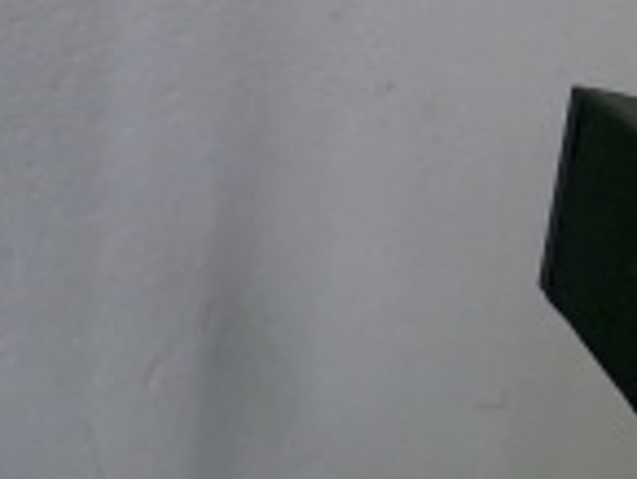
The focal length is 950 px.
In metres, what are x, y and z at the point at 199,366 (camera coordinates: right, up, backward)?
(-0.030, -0.031, -0.240)

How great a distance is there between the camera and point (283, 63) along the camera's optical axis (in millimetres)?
221

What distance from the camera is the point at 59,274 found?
0.231 m

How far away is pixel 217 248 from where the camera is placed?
23.2 centimetres

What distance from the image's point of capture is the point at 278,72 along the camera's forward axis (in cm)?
22.2

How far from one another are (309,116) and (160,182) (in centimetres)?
3.9

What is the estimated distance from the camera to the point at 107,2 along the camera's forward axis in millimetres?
214

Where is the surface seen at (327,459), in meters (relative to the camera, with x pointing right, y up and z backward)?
(0.001, -0.054, -0.248)

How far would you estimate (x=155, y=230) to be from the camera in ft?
0.753

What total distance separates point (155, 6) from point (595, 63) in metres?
0.100

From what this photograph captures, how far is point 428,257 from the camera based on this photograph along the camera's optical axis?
23.6 cm

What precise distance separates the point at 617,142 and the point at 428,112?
0.126m

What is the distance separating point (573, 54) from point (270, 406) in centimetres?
10.9

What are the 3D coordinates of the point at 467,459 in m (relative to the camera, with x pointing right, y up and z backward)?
(0.034, -0.053, -0.251)

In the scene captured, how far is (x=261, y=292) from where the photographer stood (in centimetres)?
23.6

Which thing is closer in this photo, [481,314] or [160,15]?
[160,15]

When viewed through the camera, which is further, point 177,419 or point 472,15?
point 177,419

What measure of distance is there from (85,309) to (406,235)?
8.0cm

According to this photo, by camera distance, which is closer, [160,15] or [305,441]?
[160,15]

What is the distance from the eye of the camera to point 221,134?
224mm

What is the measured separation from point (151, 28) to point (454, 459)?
128mm
